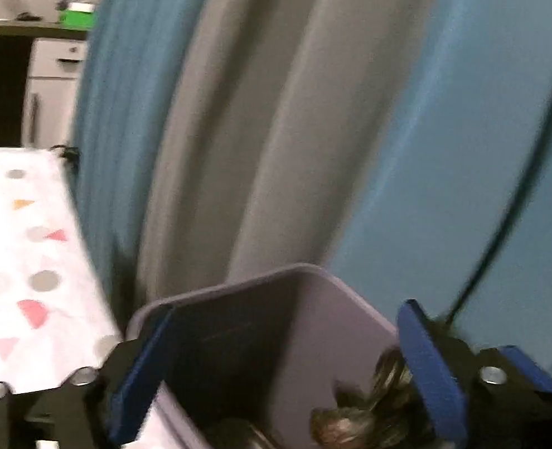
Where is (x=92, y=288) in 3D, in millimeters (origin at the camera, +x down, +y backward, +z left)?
(61, -286, 174)

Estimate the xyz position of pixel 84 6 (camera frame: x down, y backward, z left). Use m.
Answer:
(-0.966, -1.114, 0.871)

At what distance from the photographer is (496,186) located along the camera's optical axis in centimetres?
23.5

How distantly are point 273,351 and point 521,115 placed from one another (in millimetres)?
373

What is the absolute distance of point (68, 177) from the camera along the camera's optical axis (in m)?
1.065

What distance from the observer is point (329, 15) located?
11.11 inches

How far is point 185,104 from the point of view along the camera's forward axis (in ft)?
1.225

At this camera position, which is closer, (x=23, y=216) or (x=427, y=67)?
(x=427, y=67)

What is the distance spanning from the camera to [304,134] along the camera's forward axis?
33.9 centimetres

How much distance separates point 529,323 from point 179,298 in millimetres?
289

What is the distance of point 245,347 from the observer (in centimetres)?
36.7

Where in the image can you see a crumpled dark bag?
(371, 416)

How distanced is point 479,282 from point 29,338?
387mm

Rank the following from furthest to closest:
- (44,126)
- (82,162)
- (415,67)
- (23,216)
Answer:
(44,126) → (82,162) → (23,216) → (415,67)

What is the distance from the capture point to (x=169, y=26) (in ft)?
1.347

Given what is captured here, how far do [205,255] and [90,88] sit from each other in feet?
2.576

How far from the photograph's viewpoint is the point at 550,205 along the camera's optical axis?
204 millimetres

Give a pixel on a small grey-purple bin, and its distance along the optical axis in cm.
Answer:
[338,313], 35.3 cm
